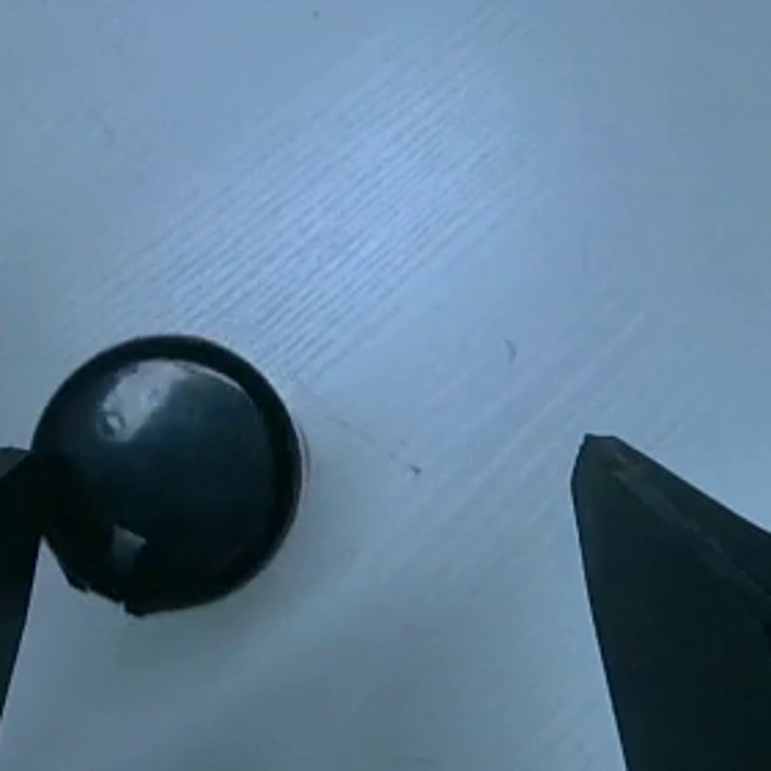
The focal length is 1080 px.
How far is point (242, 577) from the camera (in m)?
0.162
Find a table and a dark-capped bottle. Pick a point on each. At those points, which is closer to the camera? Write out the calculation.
Table: pixel (613, 72), depth ≈ 27.9 cm
Dark-capped bottle: pixel (165, 476), depth ≈ 16.1 cm
Depths: 16.1 < 27.9
Answer: dark-capped bottle
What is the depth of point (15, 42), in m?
0.276
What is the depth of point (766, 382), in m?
0.270
